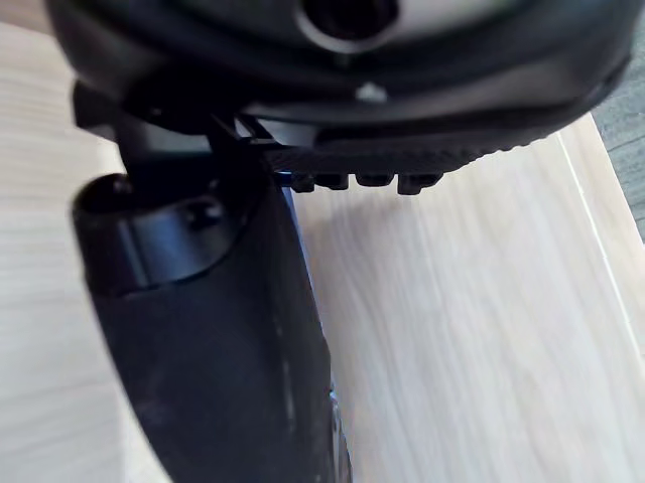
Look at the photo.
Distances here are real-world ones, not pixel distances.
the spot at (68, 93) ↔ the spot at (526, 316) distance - 401 millimeters
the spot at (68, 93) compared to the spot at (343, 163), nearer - The spot at (343, 163)
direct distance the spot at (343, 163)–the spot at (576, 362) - 148 millimeters
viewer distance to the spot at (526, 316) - 145 millimeters
